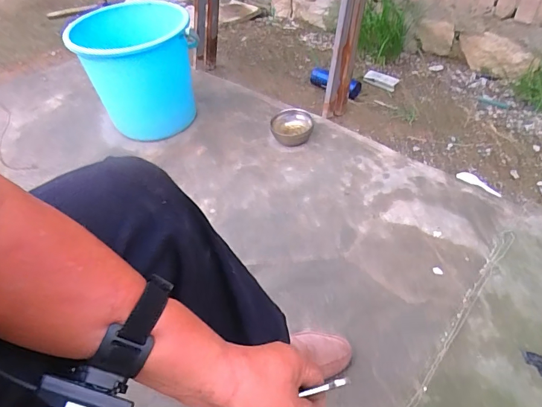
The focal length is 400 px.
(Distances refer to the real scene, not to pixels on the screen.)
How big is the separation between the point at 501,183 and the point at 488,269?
271 mm

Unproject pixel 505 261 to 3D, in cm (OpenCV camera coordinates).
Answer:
(48.7, 12.0, 82.2)

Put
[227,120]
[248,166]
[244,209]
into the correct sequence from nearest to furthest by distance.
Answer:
[244,209], [248,166], [227,120]

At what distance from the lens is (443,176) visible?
1001 mm

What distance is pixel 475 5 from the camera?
3.809ft

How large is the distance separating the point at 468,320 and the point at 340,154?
0.531 m

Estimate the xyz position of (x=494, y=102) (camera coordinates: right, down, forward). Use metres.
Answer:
(0.658, -0.298, 1.168)

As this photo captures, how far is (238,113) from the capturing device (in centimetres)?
131.0

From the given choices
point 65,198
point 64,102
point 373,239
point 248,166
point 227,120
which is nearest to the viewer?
point 65,198

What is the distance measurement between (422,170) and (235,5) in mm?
1252

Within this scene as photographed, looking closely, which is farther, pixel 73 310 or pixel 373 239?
pixel 373 239

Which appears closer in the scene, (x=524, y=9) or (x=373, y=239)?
(x=373, y=239)

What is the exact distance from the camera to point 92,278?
0.951ft

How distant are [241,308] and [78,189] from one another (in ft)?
0.882

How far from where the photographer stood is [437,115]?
3.806 ft

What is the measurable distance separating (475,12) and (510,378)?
1.020 m

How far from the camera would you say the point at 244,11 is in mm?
1846

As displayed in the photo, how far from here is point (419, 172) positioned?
1022 millimetres

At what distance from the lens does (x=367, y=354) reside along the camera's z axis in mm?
716

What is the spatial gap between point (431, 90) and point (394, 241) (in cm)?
60.8

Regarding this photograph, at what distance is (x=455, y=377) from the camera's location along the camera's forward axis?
0.672 metres

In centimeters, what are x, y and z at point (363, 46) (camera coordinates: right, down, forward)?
(32.1, -54.8, 138.1)

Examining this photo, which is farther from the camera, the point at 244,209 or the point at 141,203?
the point at 244,209
